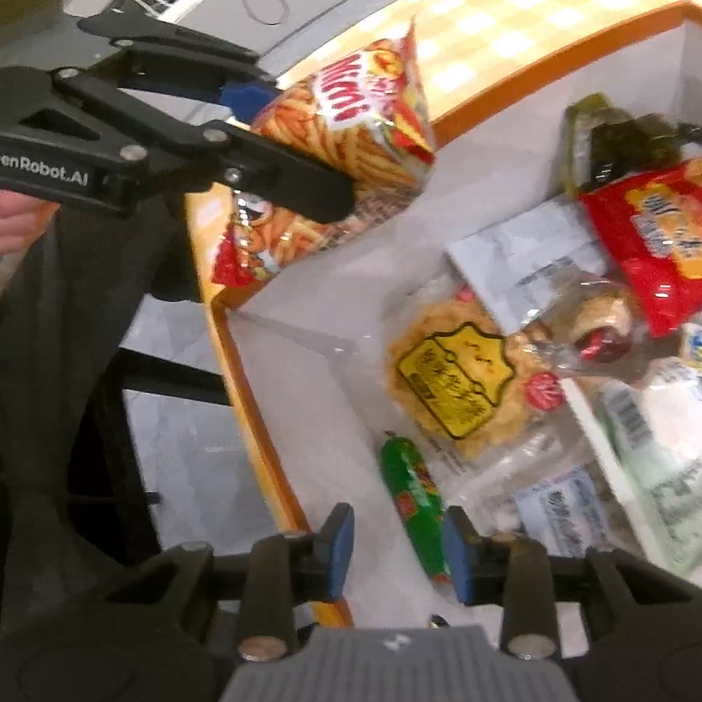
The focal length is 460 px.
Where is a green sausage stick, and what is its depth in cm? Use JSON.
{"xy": [414, 495], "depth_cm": 23.9}
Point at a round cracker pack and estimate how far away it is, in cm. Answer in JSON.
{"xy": [454, 376], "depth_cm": 23.5}
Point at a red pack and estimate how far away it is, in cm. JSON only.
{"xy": [693, 235], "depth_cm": 18.8}
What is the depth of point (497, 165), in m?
0.19
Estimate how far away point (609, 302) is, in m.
0.20
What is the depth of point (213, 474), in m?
1.14
